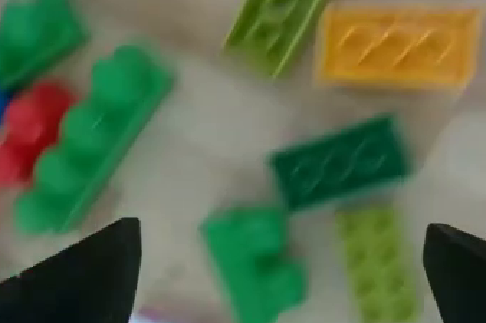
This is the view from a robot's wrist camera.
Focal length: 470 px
Operator: Estimate how far from the lens the yellow brick at column 399, row 43 is. No need to be exact.
Robot: About 20 cm.
Operator: What width must the gripper clear to close on the yellow brick at column 399, row 43? No need to be exact.
Robot: Approximately 4 cm.
Operator: Tell me how long the yellow brick at column 399, row 43 is, end to end. No need to be exact.
Robot: Around 7 cm, longest side.
